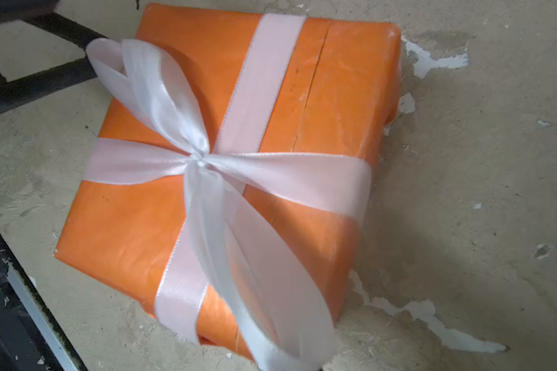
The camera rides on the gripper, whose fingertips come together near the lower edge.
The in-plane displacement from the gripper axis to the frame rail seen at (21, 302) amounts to 22 cm to the left and 8 cm down.
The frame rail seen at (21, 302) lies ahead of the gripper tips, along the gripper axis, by 11 cm.
